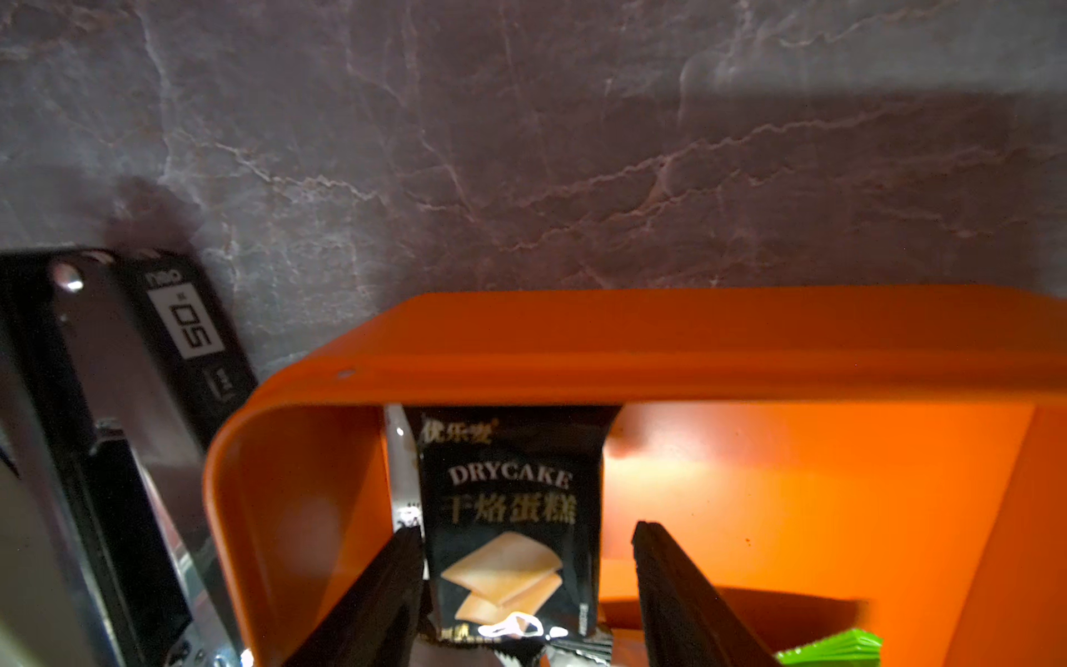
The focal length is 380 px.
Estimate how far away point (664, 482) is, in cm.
11.6
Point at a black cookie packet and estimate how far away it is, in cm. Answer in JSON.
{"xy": [509, 464], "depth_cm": 7.4}
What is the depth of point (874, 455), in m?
0.108
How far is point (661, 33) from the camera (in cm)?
8.8
